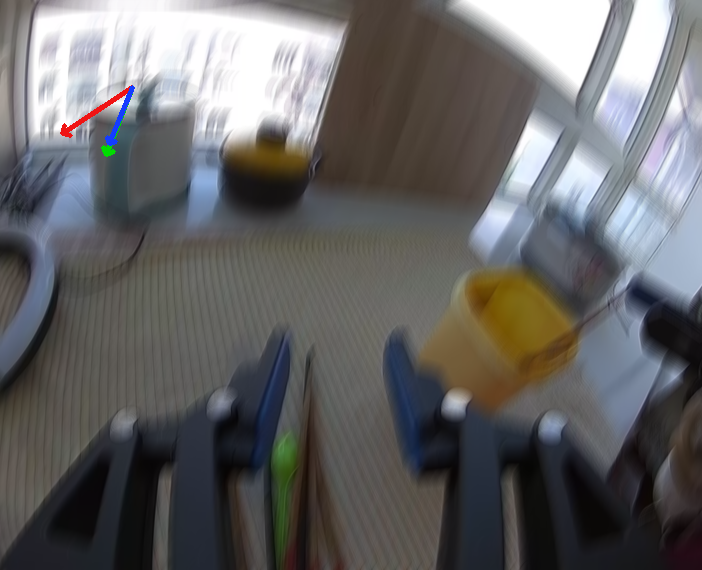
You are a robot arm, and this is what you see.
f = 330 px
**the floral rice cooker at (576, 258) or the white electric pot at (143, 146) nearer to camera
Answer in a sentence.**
That would be the white electric pot.

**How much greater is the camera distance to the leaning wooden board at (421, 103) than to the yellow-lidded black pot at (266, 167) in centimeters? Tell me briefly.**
About 13.0 centimeters.

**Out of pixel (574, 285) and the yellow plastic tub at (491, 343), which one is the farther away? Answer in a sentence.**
Pixel (574, 285) sits farther back.

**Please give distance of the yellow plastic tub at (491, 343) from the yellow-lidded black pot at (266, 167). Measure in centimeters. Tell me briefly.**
About 38.3 centimeters.

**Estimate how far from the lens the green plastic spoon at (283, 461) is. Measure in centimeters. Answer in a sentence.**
I'd estimate 24.1 centimeters.

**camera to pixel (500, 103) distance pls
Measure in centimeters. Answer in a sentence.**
It's roughly 64.4 centimeters from the lens.

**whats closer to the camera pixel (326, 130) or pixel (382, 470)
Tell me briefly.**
Going with pixel (382, 470).

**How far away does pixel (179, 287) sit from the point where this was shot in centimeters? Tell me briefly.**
Roughly 33.5 centimeters from the viewpoint.

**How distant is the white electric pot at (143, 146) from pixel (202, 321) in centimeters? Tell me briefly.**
Around 23.0 centimeters, point to point.

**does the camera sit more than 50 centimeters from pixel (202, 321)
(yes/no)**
No.

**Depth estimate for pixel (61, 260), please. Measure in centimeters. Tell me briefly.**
Maybe 27.8 centimeters.

